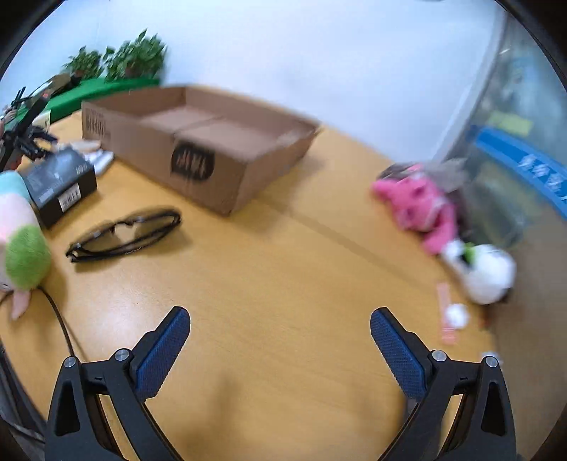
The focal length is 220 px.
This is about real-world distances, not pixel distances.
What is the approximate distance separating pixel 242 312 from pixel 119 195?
26.2 cm

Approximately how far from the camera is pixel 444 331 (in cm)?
29.0

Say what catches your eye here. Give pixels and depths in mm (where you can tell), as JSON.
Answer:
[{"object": "white plush", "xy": [486, 269]}, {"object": "open cardboard box", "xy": [198, 142], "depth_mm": 234}, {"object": "small black box", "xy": [60, 180]}, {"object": "pink plush", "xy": [418, 201], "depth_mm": 422}, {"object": "thin dark cord", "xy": [60, 319]}, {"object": "glass cabinet", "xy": [514, 142]}]

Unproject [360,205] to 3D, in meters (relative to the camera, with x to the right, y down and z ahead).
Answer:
(0.186, -0.090, 0.474)

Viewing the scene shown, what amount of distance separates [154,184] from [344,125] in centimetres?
95.1

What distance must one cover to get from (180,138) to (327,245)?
268 mm

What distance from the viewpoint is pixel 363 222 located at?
16.77 inches

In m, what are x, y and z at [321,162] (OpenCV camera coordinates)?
(0.116, -0.226, 0.569)

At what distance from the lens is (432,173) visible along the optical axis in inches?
19.00

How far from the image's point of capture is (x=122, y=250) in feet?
0.69

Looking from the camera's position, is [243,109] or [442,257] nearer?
[442,257]

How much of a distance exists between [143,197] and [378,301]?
1.282 feet

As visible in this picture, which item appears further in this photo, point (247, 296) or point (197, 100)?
point (197, 100)

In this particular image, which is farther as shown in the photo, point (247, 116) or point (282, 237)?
point (247, 116)

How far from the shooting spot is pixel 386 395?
190 millimetres

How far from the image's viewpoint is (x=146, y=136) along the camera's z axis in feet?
0.84

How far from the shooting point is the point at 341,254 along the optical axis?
1.110 ft

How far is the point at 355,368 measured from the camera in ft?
0.69
